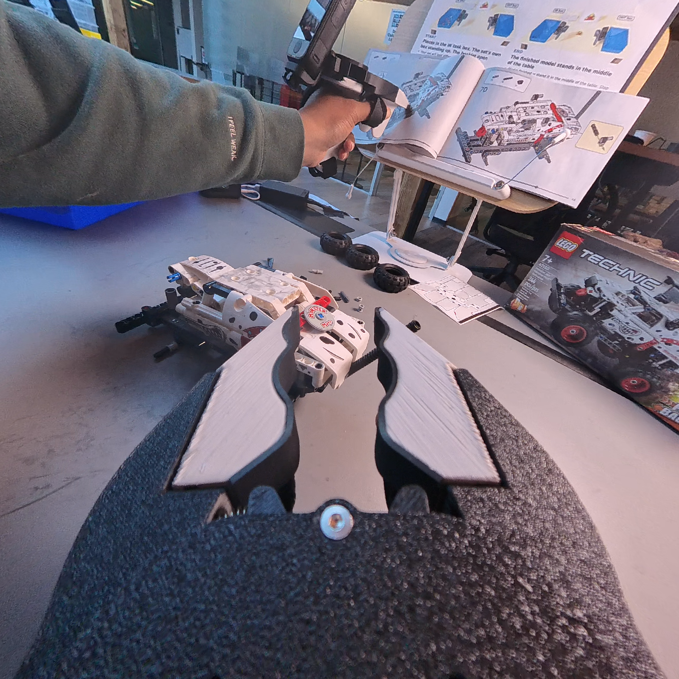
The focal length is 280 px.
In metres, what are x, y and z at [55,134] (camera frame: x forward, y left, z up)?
(0.202, 0.201, 0.145)

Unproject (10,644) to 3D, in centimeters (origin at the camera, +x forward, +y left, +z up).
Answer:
(11.7, 13.5, -12.5)

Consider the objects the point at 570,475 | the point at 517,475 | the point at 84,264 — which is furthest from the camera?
the point at 84,264

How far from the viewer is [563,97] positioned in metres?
0.35

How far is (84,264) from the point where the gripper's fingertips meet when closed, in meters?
0.34

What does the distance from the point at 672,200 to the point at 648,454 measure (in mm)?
3479

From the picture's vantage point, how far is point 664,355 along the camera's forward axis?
12.70 inches

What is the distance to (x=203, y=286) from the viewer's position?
0.653ft

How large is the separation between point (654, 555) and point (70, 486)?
39.2cm

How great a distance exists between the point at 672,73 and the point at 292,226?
4.28 meters

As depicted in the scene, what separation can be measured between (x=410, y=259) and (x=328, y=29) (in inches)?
12.70

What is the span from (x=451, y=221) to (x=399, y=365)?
13.932ft

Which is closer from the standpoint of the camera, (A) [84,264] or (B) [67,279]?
(B) [67,279]

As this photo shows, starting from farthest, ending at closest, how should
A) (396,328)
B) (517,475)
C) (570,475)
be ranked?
(570,475) → (396,328) → (517,475)

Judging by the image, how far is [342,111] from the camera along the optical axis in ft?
1.14

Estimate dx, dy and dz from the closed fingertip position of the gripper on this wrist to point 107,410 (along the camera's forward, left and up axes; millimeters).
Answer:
(47, 162, -64)

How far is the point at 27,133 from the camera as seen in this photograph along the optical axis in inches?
7.55

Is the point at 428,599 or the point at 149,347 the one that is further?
the point at 149,347

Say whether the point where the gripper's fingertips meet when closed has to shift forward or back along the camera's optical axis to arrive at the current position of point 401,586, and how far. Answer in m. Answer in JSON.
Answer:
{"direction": "back", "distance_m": 0.109}

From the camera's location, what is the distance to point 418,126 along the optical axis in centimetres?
40.8

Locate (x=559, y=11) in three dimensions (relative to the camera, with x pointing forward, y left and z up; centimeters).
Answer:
(35.3, -27.4, 40.6)

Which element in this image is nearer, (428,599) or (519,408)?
(428,599)

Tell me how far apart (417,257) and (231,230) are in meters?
0.33

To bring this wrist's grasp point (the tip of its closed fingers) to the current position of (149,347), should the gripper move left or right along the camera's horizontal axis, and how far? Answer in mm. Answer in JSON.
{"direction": "left", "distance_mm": 167}

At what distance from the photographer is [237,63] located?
4553mm

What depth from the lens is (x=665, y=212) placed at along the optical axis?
7.473 feet

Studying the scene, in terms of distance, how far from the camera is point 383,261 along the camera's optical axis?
0.51 meters
